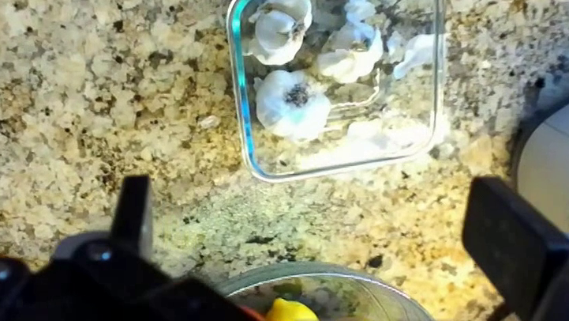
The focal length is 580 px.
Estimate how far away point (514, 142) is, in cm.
56.0
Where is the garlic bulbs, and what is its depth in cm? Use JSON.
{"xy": [283, 112], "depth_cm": 47.5}
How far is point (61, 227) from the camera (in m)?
0.555
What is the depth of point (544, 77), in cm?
53.4
